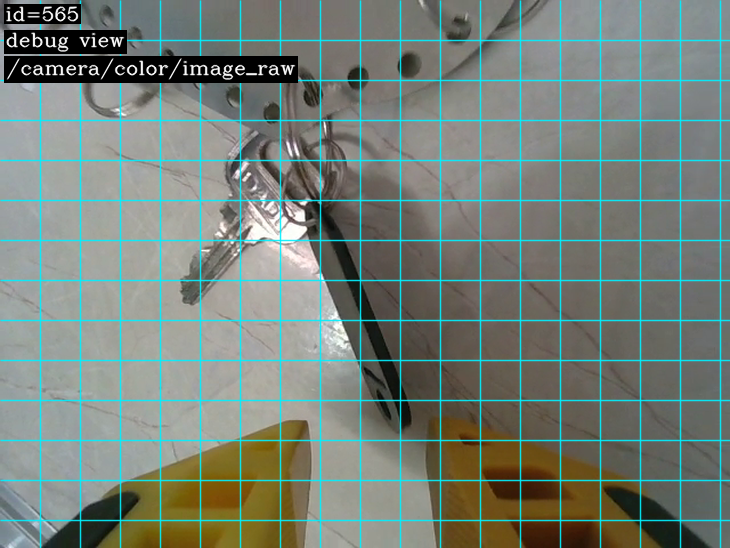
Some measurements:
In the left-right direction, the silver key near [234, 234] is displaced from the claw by 3.1 centimetres left.
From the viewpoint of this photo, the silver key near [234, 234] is 10.7 centimetres away.
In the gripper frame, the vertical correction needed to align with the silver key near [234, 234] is 3.4 centimetres up.
